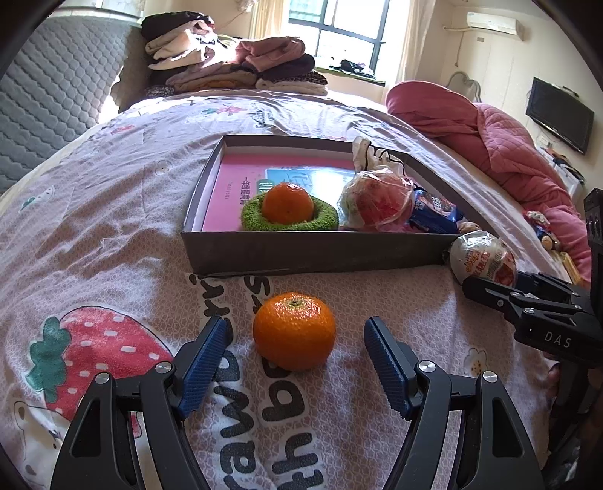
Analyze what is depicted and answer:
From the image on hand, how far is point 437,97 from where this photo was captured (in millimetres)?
617

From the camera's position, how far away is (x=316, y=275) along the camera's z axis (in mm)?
160

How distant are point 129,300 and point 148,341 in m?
0.04

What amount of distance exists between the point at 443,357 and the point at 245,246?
0.14m

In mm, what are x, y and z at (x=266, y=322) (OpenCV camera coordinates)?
(-14, 29, 101)

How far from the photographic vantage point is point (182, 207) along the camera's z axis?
0.20 m

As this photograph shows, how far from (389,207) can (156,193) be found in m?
0.22

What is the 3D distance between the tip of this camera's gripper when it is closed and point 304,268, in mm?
40

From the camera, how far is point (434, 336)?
0.13 meters

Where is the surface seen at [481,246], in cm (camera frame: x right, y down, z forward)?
(14.4, -1.0, 14.2)

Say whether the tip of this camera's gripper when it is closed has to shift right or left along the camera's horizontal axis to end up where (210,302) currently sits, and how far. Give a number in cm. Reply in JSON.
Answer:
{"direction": "left", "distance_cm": 5.3}

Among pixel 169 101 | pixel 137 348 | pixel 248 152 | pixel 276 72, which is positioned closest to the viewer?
pixel 137 348

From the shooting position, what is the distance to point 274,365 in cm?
10.9

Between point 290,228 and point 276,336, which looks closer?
point 276,336

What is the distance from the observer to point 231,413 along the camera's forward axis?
3.52 inches

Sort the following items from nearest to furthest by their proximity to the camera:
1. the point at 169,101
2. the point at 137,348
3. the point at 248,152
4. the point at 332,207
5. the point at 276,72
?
1. the point at 137,348
2. the point at 332,207
3. the point at 248,152
4. the point at 169,101
5. the point at 276,72

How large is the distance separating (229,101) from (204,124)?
272 mm

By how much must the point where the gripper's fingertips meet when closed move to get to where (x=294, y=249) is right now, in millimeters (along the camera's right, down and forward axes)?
(-2, -41, 16)

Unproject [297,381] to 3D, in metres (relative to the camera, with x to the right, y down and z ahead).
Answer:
(0.000, 0.062, 0.106)

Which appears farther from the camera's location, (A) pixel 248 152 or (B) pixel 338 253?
(A) pixel 248 152

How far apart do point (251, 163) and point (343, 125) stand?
0.34 metres

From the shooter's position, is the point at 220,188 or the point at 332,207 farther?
the point at 220,188

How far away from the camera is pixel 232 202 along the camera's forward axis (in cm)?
20.9

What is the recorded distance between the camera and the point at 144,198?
0.20 metres

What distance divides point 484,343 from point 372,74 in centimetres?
334.8

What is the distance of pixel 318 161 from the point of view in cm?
31.1

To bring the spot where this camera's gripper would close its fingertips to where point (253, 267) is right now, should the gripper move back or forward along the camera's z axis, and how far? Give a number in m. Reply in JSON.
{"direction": "forward", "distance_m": 0.021}
